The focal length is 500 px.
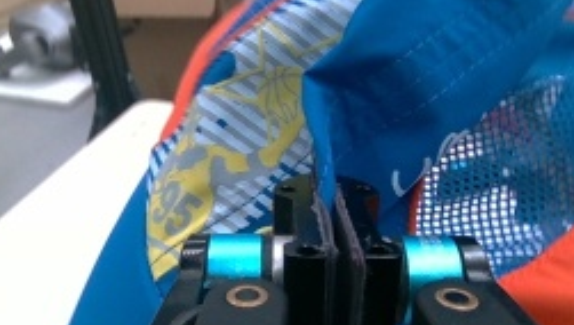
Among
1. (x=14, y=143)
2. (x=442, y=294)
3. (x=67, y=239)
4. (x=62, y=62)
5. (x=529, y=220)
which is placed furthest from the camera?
(x=62, y=62)

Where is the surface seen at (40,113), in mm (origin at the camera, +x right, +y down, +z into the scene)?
(-1004, -199, 1998)

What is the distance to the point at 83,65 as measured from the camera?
2253 millimetres

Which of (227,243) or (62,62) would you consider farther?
(62,62)

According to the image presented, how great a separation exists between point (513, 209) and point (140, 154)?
46.0 cm

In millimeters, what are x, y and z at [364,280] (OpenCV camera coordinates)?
(13, 19, 81)

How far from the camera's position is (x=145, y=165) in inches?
20.87

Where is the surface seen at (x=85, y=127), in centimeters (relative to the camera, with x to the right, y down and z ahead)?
(-77.3, -13.5, 189.2)

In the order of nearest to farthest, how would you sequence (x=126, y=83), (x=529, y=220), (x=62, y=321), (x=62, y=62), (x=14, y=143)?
(x=529, y=220)
(x=62, y=321)
(x=126, y=83)
(x=14, y=143)
(x=62, y=62)

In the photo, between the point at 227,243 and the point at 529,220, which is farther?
the point at 529,220

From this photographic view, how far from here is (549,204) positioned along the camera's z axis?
15.7 centimetres

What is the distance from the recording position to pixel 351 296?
0.082 metres

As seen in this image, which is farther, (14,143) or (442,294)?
(14,143)

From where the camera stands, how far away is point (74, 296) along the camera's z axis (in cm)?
38.3

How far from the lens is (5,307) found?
37.4 centimetres

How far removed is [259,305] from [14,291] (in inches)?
15.47

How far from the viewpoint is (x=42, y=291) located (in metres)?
0.386

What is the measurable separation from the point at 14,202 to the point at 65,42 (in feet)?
3.020

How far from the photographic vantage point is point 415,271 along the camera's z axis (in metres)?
0.084

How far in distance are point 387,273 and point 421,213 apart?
0.082 metres

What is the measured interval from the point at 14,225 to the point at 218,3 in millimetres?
1312

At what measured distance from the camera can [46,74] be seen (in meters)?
2.232

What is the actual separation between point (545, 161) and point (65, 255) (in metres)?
0.386
